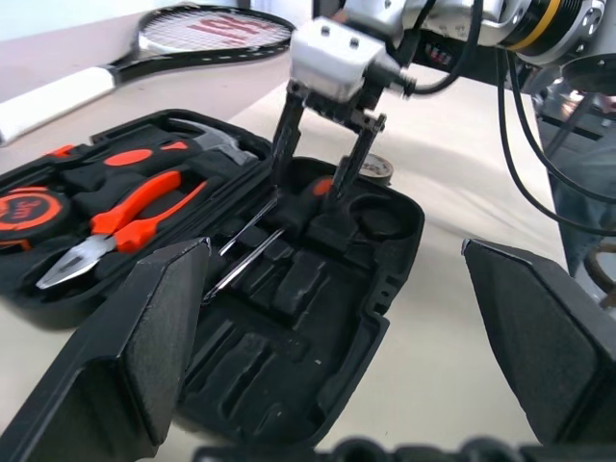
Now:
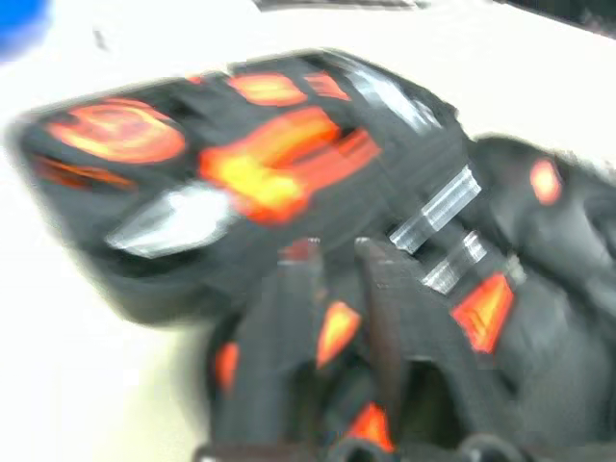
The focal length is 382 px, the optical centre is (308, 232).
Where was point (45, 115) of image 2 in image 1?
out of view
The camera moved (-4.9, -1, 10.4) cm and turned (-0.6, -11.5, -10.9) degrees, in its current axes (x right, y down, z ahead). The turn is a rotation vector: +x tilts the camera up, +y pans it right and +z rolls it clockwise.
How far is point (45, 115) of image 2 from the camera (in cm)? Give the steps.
In image 1: out of view, so can't triangulate
Estimated depth ~ 18.8 cm
